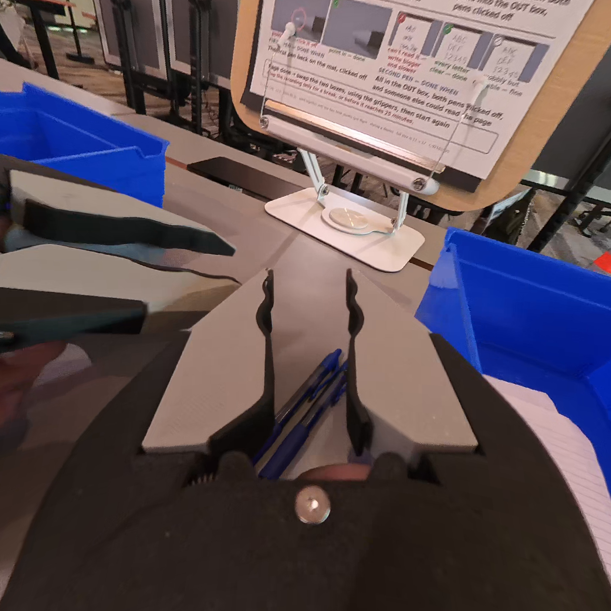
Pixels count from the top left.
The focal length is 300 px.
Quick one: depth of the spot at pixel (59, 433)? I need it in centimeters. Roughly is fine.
Roughly 18 centimeters.
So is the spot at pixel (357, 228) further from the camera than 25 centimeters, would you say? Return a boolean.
true
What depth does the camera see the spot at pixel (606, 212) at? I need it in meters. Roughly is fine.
3.65 meters.
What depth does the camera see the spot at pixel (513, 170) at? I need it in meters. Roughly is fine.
It's about 0.26 meters away.
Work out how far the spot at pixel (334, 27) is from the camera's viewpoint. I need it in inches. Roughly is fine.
Roughly 11 inches from the viewpoint.
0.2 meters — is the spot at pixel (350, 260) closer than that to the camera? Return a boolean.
false
